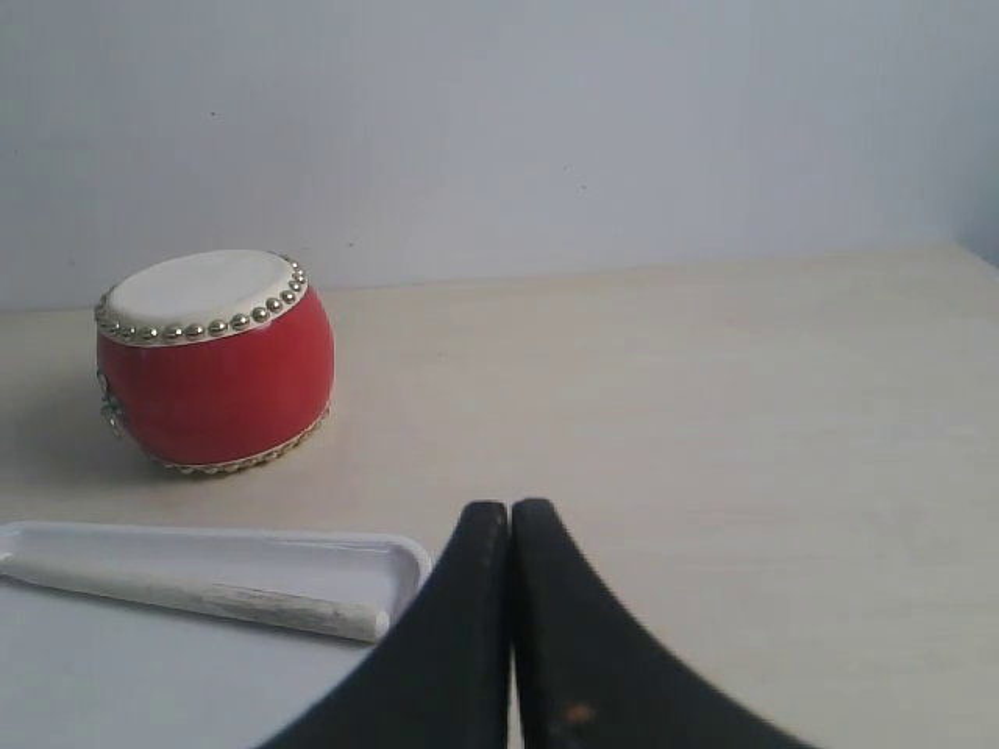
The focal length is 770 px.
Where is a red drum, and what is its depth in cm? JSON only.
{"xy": [213, 339], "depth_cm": 41.8}
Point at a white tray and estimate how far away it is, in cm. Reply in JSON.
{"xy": [105, 674], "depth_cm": 33.5}
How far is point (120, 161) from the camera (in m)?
0.655
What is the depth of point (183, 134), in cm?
64.3
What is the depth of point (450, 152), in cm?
65.0
